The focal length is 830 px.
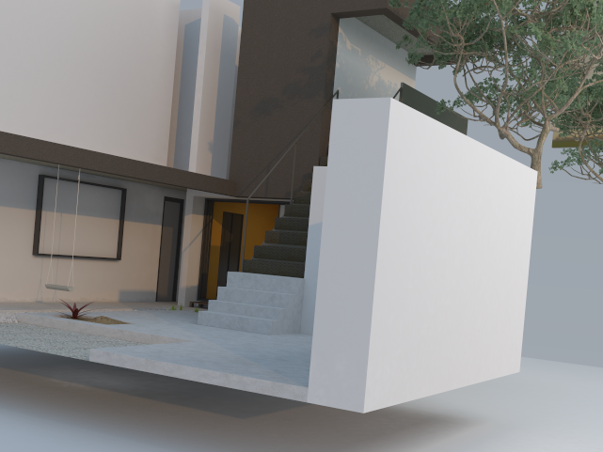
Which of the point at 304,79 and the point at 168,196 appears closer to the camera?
the point at 304,79

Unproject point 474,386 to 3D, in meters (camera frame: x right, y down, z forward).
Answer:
(2.68, 2.49, 12.86)

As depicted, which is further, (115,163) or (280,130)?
(280,130)

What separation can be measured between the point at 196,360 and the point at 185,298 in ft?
25.8

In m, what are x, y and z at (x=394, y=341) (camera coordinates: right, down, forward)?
(0.74, 0.92, 6.57)

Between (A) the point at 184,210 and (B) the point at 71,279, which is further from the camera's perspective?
(A) the point at 184,210

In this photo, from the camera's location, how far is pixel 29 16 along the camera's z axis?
42.0 feet

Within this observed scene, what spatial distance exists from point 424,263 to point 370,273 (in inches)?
37.8

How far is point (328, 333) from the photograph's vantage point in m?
6.35

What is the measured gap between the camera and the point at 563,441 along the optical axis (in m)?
9.11

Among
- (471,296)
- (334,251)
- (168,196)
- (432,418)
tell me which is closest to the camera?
(334,251)

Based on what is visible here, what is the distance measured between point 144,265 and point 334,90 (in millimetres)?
4790

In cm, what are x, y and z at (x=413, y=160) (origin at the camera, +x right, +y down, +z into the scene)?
(89, -52, 668)

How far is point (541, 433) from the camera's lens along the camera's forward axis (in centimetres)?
943

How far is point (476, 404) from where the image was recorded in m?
11.1

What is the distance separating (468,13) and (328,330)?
6169 mm

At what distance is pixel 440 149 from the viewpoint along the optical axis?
23.5 feet

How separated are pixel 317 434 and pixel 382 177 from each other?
10.6 ft

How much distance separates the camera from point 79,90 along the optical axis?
13771 millimetres

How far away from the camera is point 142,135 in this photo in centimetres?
1517

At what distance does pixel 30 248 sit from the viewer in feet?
42.7

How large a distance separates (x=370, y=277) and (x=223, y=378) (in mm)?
1567

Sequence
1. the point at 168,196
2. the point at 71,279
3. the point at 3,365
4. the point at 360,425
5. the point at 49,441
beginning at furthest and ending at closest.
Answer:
the point at 168,196 → the point at 71,279 → the point at 3,365 → the point at 360,425 → the point at 49,441
